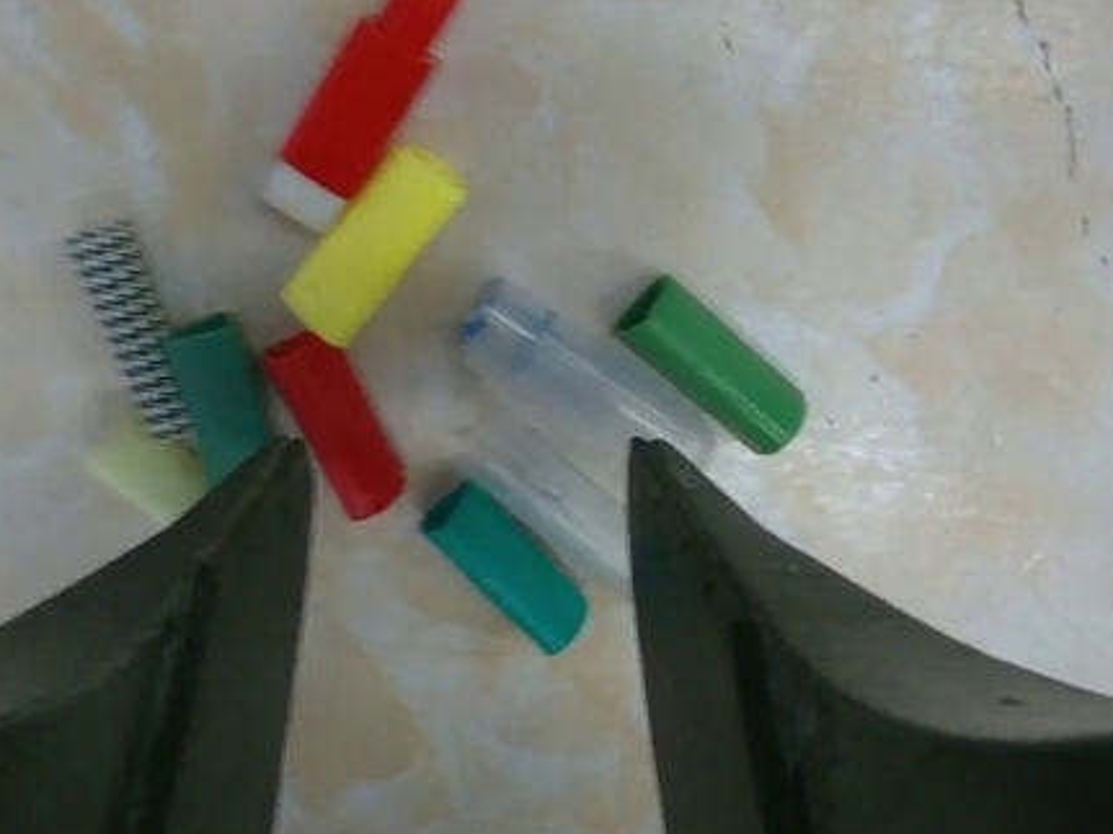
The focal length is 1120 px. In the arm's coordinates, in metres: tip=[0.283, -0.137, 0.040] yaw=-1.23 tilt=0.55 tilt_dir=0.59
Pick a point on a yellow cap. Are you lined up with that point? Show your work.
Yellow cap: at (347, 277)
Spot straight below the gripper: (497, 384)
Gap right in the picture ~ -0.021 m
Gap up in the picture ~ 0.020 m
Picture right, in the arm's axes = (cos(yaw), sin(yaw)) = (cos(-1.23), sin(-1.23)) = (0.334, -0.942)
Picture up, in the arm's axes = (-sin(yaw), cos(yaw)) = (0.942, 0.334)
Move = gap right * picture right + gap up * picture up = -0.021 * (0.334, -0.942) + 0.020 * (0.942, 0.334) = (0.012, 0.026) m
New position = tip + move = (0.283, -0.137) + (0.012, 0.026) = (0.295, -0.111) m
Distance to move = sqrt(0.012**2 + 0.026**2) = 0.029 m
Lined up (within 0.02 m)? 0.029 >= 0.02, so no
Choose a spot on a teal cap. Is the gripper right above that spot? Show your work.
Teal cap: at (468, 522)
Spot straight below the gripper: (497, 384)
Gap right in the picture ~ -0.003 m
Gap up in the picture ~ -0.021 m
Picture right, in the arm's axes = (cos(yaw), sin(yaw)) = (cos(-1.23), sin(-1.23)) = (0.334, -0.942)
Picture up, in the arm's axes = (-sin(yaw), cos(yaw)) = (0.942, 0.334)
Move = gap right * picture right + gap up * picture up = -0.003 * (0.334, -0.942) + (-0.021) * (0.942, 0.334) = (-0.021, -0.004) m
New position = tip + move = (0.283, -0.137) + (-0.021, -0.004) = (0.262, -0.141) m
Distance to move = sqrt((-0.021)**2 + (-0.004)**2) = 0.021 m
Lined up (within 0.02 m)? 0.021 >= 0.02, so no
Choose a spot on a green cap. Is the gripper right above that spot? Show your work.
Green cap: at (672, 329)
Spot straight below the gripper: (497, 384)
Gap right in the picture ~ 0.026 m
Gap up in the picture ~ 0.013 m
Picture right, in the arm's axes = (cos(yaw), sin(yaw)) = (cos(-1.23), sin(-1.23)) = (0.334, -0.942)
Picture up, in the arm's axes = (-sin(yaw), cos(yaw)) = (0.942, 0.334)
Move = gap right * picture right + gap up * picture up = 0.026 * (0.334, -0.942) + 0.013 * (0.942, 0.334) = (0.021, -0.020) m
New position = tip + move = (0.283, -0.137) + (0.021, -0.020) = (0.304, -0.157) m
Distance to move = sqrt(0.021**2 + (-0.020)**2) = 0.029 m
Lined up (within 0.02 m)? 0.029 >= 0.02, so no
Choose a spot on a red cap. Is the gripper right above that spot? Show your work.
Red cap: at (308, 367)
Spot straight below the gripper: (497, 384)
Gap right in the picture ~ -0.028 m
Gap up in the picture ~ 0.005 m
Picture right, in the arm's axes = (cos(yaw), sin(yaw)) = (cos(-1.23), sin(-1.23)) = (0.334, -0.942)
Picture up, in the arm's axes = (-sin(yaw), cos(yaw)) = (0.942, 0.334)
Move = gap right * picture right + gap up * picture up = -0.028 * (0.334, -0.942) + 0.005 * (0.942, 0.334) = (-0.005, 0.028) m
New position = tip + move = (0.283, -0.137) + (-0.005, 0.028) = (0.278, -0.109) m
Distance to move = sqrt((-0.005)**2 + 0.028**2) = 0.028 m
Lined up (within 0.02 m)? 0.028 >= 0.02, so no
